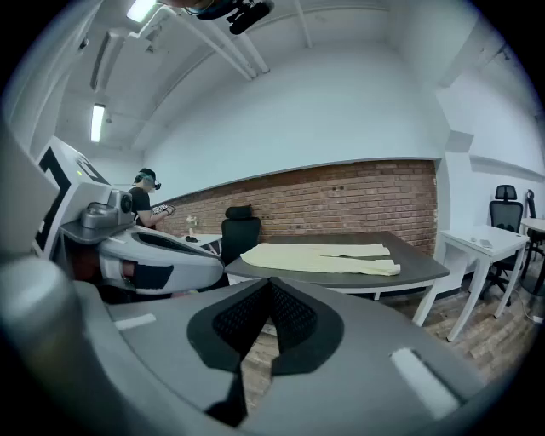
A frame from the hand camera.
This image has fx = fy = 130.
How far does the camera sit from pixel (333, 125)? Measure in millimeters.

959

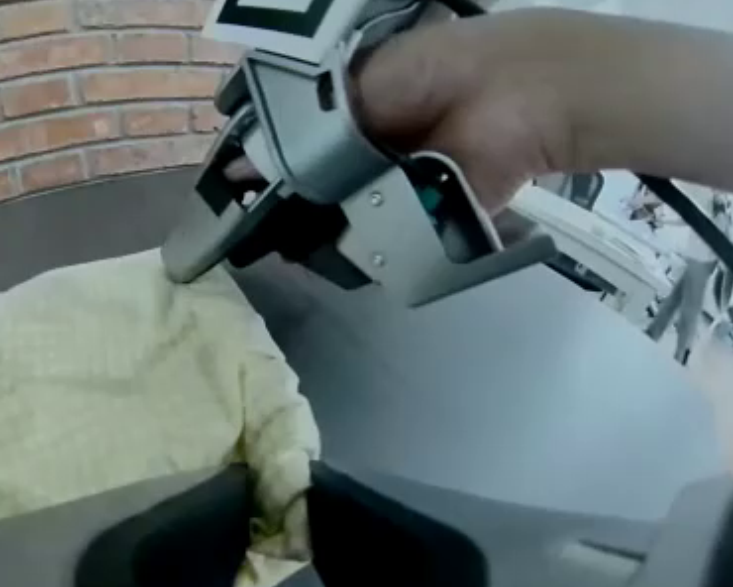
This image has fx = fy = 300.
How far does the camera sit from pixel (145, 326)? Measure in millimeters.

123

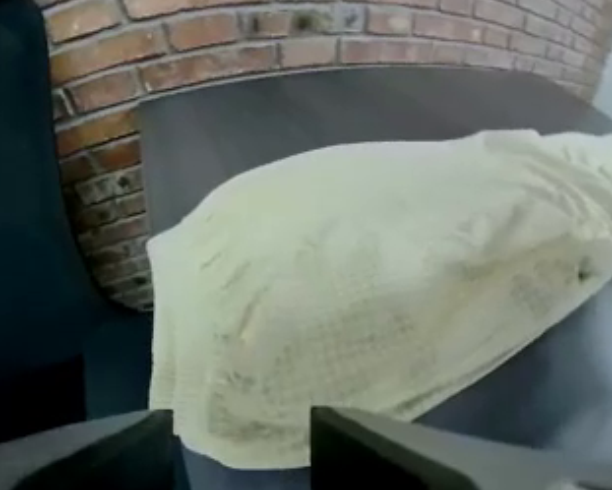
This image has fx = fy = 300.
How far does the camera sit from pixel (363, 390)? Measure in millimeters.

151

